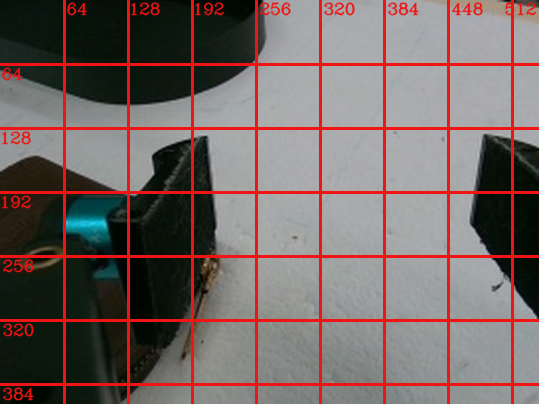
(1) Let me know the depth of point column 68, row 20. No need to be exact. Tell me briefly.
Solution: 347 mm, roughly.
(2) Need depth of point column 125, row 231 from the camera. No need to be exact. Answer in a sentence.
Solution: It's about 77 mm away.
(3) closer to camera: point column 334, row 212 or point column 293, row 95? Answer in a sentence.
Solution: Point column 334, row 212 is in front.
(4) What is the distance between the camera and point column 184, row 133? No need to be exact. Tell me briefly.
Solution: Around 244 mm.
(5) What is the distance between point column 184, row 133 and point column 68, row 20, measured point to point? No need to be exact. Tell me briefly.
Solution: Best guess: 183 mm.
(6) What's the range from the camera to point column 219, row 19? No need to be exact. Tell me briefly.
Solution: Close to 334 mm.
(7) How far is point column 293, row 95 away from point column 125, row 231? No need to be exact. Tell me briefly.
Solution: Roughly 201 mm.
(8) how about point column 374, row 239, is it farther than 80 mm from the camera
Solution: yes
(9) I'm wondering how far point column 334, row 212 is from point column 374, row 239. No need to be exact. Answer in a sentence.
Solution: It's about 23 mm.
